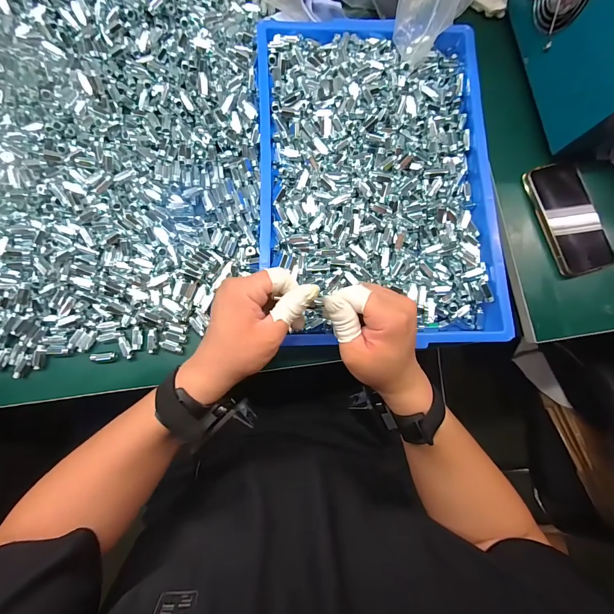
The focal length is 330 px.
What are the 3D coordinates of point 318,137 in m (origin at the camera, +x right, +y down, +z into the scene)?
(0.015, -0.214, 0.398)

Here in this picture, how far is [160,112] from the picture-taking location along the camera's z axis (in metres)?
0.420

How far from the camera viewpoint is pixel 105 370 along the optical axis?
379 mm

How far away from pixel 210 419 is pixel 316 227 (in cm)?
23.7

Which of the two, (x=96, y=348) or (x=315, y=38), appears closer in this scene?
(x=96, y=348)

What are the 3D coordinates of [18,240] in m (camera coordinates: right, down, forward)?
(-0.328, -0.078, 0.355)

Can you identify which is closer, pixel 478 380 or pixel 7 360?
pixel 7 360

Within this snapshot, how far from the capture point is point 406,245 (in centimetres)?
40.4

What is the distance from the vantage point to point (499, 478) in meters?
0.369

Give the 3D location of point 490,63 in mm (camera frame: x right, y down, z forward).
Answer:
(292, -392, 511)

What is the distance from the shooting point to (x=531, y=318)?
43.5 centimetres

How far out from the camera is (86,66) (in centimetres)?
41.0

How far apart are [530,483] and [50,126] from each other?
113.7 cm

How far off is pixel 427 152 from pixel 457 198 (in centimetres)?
6.9

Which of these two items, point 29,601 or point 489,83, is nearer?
point 29,601

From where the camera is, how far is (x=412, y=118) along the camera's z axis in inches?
16.33

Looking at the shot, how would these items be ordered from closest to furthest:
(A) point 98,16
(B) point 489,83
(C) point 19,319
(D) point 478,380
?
1. (C) point 19,319
2. (A) point 98,16
3. (B) point 489,83
4. (D) point 478,380

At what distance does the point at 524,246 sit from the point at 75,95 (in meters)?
0.626

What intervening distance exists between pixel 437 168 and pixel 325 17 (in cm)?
27.2

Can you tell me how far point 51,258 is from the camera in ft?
1.171

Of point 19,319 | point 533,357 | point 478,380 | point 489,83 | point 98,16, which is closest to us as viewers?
point 19,319

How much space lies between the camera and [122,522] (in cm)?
29.9

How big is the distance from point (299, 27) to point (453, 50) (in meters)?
0.218
